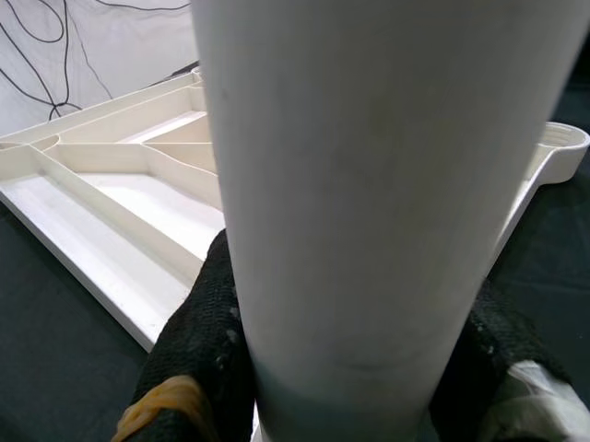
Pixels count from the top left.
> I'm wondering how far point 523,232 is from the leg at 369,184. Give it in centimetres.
around 26.6 centimetres
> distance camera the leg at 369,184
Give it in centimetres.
around 4.3 centimetres
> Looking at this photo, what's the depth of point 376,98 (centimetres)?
around 3.8 centimetres
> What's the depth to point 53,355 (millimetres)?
around 219 millimetres
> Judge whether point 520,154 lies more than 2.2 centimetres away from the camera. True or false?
true
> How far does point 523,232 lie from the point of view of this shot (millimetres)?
around 261 millimetres
